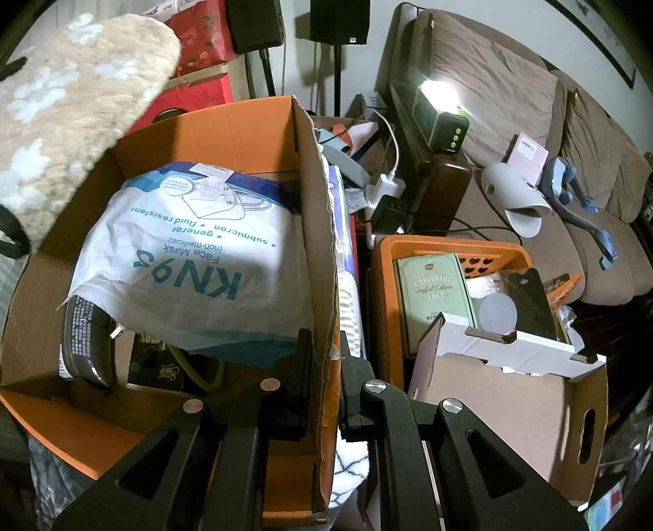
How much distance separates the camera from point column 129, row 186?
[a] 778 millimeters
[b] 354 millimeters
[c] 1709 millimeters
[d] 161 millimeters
d

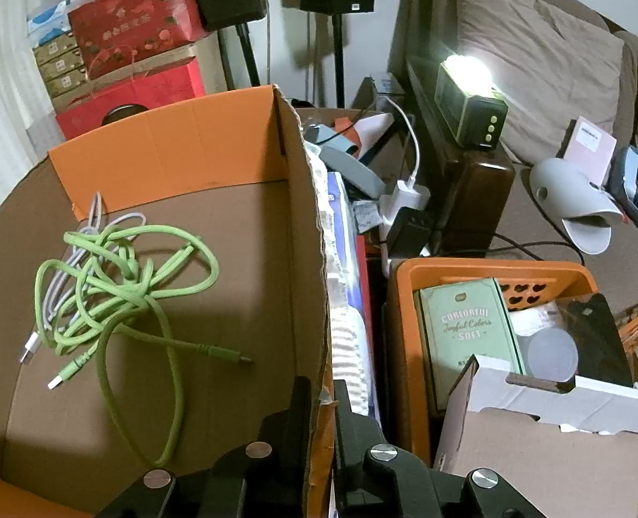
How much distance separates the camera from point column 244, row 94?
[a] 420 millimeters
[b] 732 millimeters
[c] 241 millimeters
c

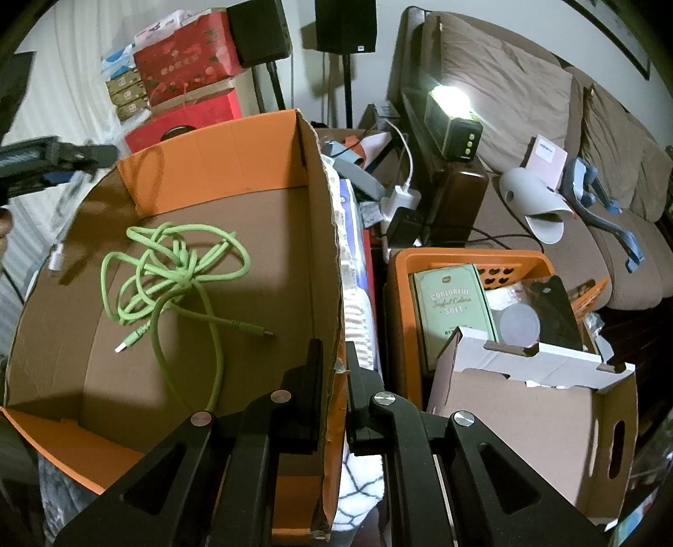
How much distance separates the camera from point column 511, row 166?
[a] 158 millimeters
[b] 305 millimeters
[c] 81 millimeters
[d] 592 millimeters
d

